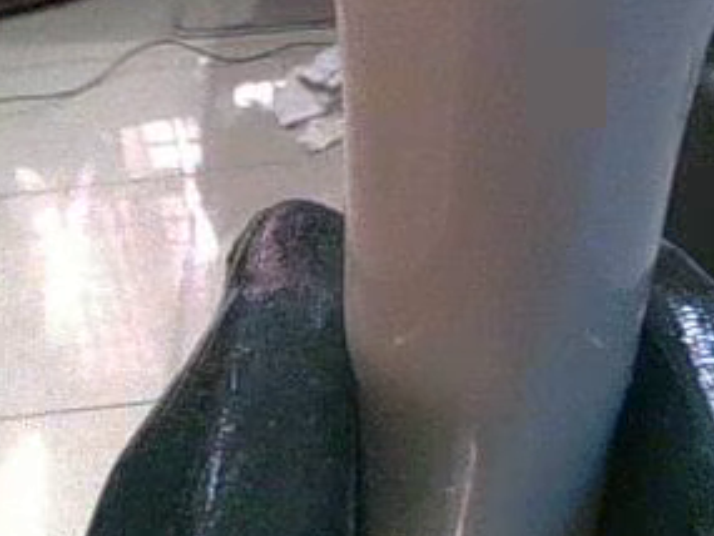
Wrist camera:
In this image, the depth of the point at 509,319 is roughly 6.2 centimeters.
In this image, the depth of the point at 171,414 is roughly 6.8 centimeters.
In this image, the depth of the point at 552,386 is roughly 6.6 centimeters.
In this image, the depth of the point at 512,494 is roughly 7.2 centimeters.
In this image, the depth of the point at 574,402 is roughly 6.7 centimeters.
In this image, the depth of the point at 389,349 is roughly 6.7 centimeters.
